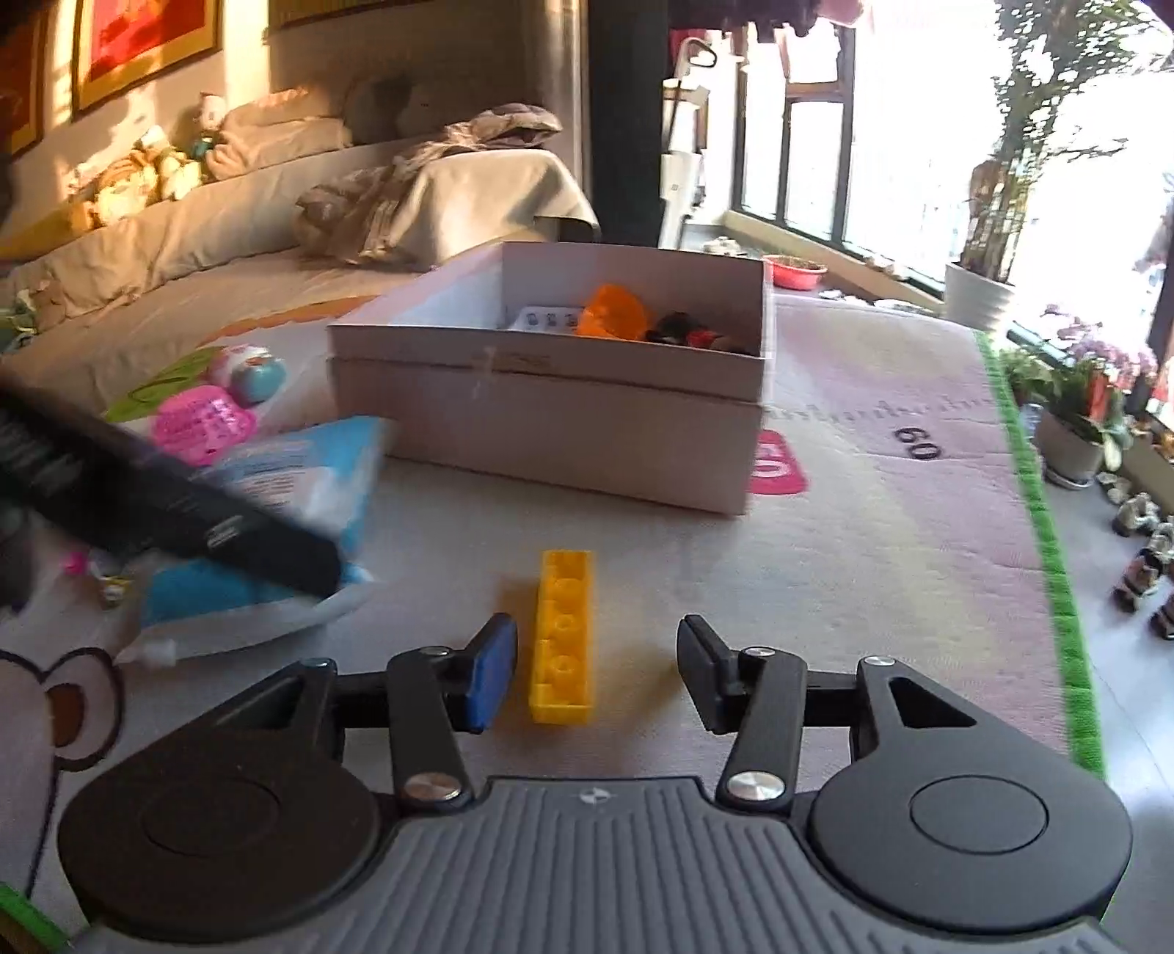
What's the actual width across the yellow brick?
Roughly 1.6 cm.

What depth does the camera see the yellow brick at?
Roughly 15.0 cm.

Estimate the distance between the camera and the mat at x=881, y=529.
Roughly 20.9 cm.

